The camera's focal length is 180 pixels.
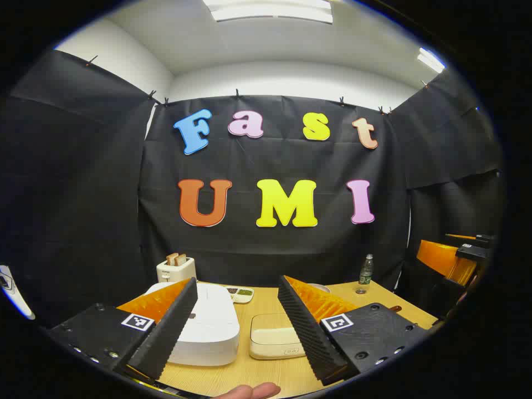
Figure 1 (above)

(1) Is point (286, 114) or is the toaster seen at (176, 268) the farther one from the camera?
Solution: Point (286, 114).
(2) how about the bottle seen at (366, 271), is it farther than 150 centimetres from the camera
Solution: Nope.
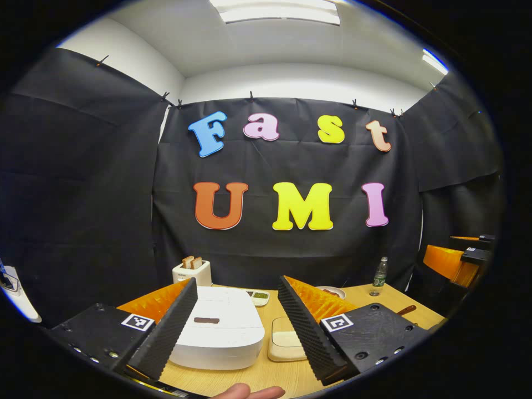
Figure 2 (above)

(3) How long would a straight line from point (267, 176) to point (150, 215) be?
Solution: Roughly 71.9 centimetres.
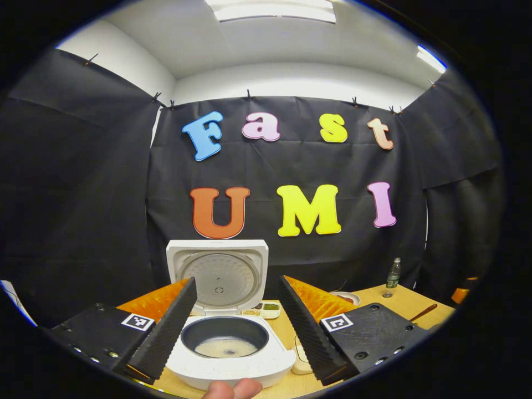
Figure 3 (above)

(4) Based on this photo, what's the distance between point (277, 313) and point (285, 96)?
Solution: Roughly 133.5 centimetres.
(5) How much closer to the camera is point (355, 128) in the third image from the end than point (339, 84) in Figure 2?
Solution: 40.0 centimetres.
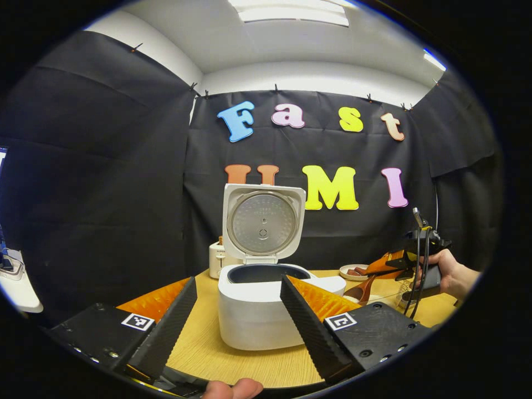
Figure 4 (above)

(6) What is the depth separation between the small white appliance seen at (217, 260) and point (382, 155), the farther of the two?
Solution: Roughly 33.1 centimetres.
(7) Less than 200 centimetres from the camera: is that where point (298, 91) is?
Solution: Yep.
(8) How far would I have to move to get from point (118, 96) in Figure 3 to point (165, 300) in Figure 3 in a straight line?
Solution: Roughly 106.5 centimetres.
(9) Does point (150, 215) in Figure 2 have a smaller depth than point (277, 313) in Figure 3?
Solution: Nope.
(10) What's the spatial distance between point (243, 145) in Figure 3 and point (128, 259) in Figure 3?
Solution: Roughly 92.0 centimetres.
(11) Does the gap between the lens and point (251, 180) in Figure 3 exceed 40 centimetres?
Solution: Yep.
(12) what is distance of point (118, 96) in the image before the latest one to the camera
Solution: Roughly 51.5 centimetres.
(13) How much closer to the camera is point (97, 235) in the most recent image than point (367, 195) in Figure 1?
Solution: 48.0 centimetres.
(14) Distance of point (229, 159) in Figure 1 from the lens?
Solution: Roughly 95.4 centimetres.
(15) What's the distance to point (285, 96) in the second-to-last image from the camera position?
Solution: Roughly 97.3 centimetres.
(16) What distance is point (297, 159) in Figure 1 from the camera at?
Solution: Roughly 97.4 centimetres.
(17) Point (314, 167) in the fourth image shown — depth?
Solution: Roughly 98.7 centimetres.
